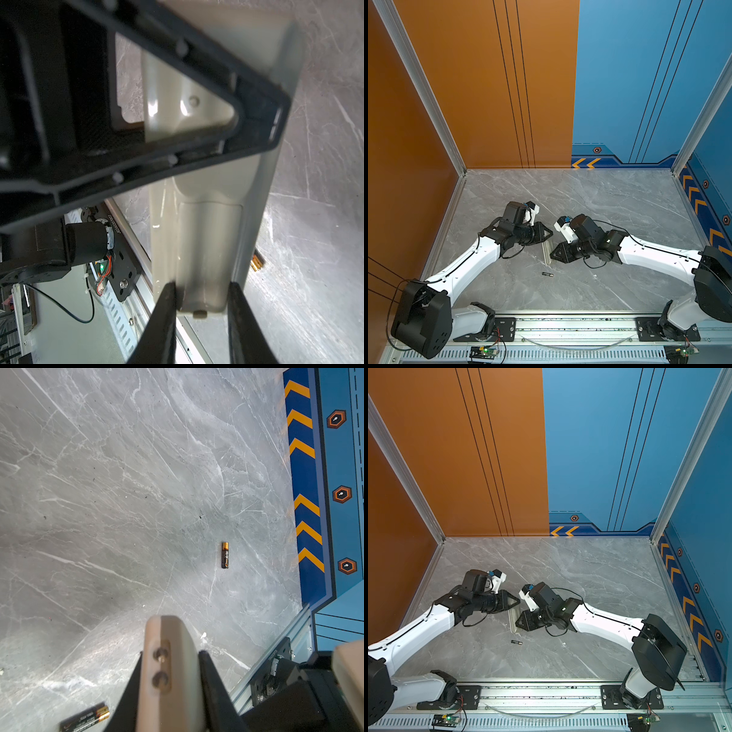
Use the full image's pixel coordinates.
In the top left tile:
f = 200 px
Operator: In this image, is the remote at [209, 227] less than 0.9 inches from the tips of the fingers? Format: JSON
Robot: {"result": false}
